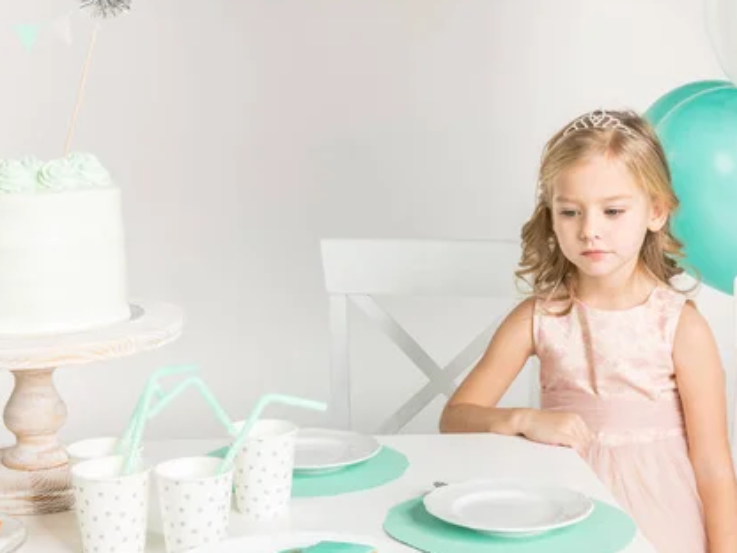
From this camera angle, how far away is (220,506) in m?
1.22

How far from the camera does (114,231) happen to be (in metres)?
1.42

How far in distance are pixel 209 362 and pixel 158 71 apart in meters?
0.66

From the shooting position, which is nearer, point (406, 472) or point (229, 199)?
point (406, 472)

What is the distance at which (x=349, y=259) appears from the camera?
230 cm

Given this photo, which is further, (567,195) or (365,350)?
(365,350)

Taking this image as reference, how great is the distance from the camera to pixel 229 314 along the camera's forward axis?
2912mm

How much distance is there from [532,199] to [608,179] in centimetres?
101

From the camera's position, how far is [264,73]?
2817 millimetres

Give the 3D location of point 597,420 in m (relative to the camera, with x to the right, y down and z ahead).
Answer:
(0.34, 0.21, 1.90)

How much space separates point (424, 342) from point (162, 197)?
2.20 ft

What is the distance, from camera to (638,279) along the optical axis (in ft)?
6.40

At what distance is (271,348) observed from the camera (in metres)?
2.92

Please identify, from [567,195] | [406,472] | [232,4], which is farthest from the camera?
[232,4]

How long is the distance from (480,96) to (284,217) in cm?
51

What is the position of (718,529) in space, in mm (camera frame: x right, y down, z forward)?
(493, 356, 1809)

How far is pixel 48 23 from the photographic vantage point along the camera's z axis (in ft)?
9.15

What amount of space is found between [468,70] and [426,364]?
79 cm

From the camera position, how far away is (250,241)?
9.46 feet

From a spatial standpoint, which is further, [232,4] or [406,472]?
[232,4]

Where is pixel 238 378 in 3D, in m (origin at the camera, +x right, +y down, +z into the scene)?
(-0.30, 0.23, 2.94)

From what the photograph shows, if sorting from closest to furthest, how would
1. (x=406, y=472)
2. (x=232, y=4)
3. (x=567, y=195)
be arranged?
(x=406, y=472)
(x=567, y=195)
(x=232, y=4)

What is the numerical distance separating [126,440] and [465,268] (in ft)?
3.62
